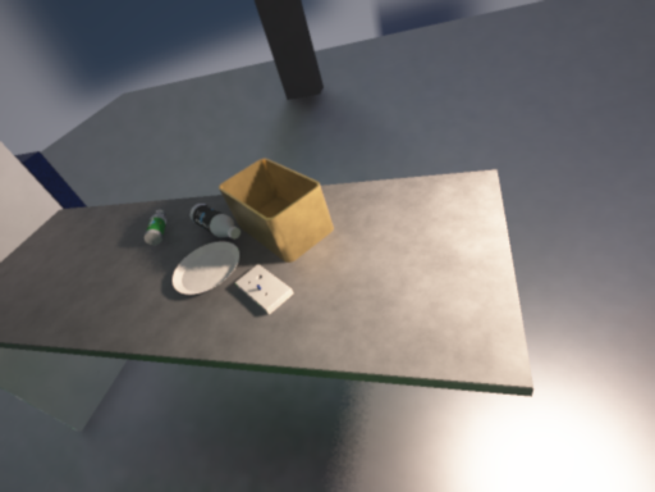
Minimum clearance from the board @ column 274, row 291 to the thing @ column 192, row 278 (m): 0.031
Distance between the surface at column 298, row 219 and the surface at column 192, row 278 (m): 0.322
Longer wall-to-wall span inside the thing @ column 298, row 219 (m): 0.257
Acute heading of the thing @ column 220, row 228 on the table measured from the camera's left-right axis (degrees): 43
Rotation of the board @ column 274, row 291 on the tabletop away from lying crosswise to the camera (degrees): 47
